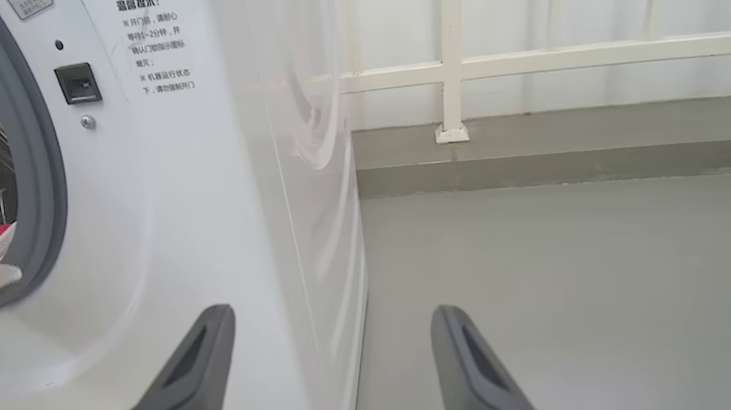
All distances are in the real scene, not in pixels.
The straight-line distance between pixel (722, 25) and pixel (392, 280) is 0.777 meters.
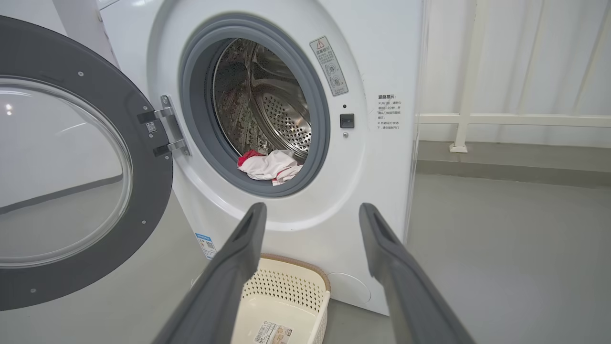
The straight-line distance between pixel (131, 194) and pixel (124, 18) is 0.317 meters.
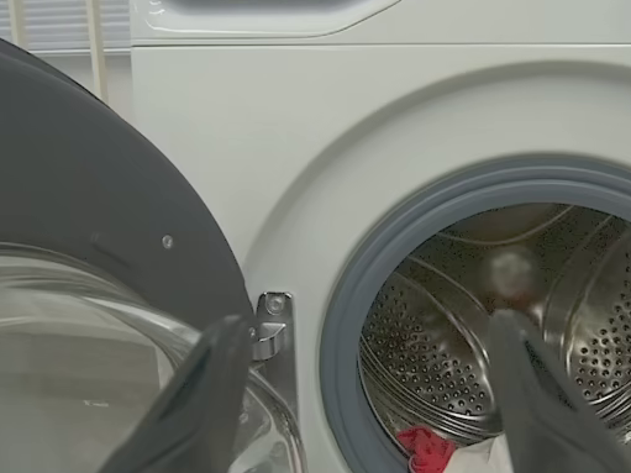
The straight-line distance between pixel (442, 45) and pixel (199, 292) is 0.202 meters.
